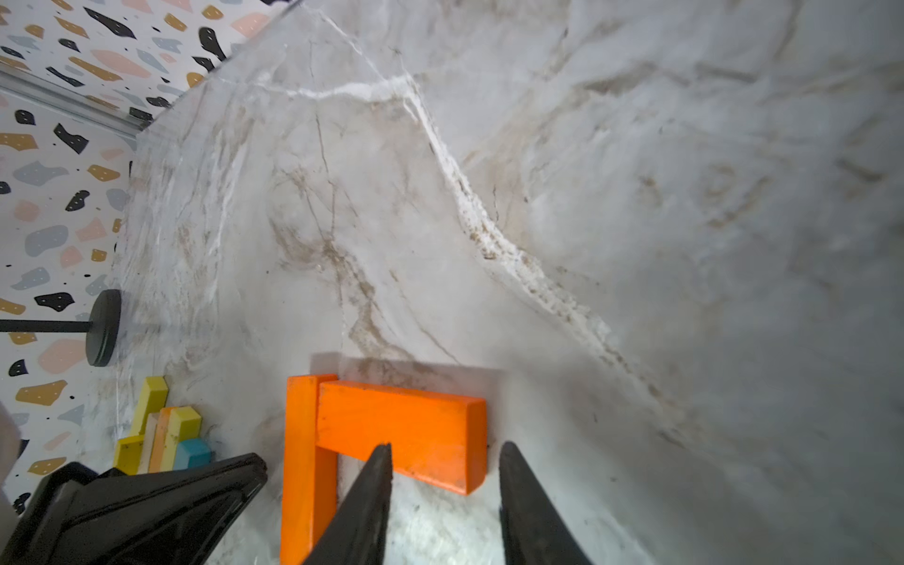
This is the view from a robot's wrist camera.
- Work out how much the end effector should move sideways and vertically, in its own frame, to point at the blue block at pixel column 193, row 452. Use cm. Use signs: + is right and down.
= [-20, 13]
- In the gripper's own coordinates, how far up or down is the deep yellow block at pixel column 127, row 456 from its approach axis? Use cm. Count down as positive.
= 18
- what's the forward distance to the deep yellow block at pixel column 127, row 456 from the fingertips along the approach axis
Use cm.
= 13
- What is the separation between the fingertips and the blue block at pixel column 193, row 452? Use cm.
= 26
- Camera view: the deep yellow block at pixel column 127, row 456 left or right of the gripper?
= left
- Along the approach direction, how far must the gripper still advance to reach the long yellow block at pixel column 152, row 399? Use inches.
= 7
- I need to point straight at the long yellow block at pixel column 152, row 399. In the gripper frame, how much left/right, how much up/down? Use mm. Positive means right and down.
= [-295, 152]
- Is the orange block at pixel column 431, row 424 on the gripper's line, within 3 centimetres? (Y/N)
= Y
